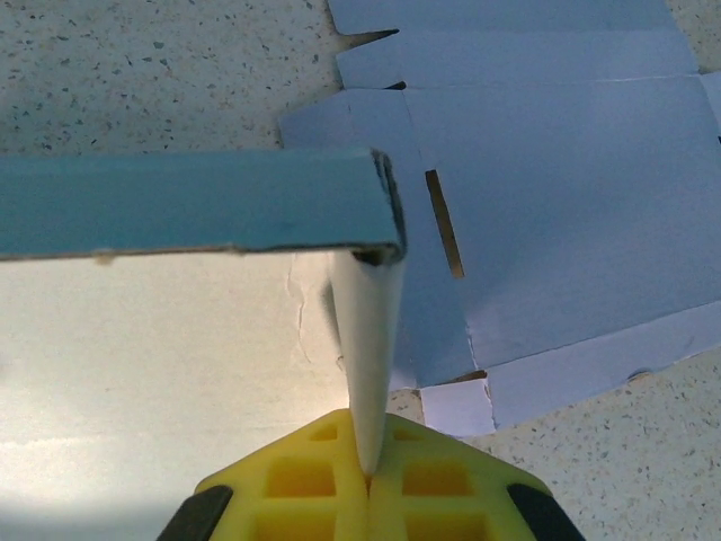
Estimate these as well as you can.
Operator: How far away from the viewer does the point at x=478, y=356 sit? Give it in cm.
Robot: 18.6 cm
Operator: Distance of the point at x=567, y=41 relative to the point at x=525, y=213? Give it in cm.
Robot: 10.9 cm
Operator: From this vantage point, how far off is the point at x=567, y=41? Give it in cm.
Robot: 23.8 cm
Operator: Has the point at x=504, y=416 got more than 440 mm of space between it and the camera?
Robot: No
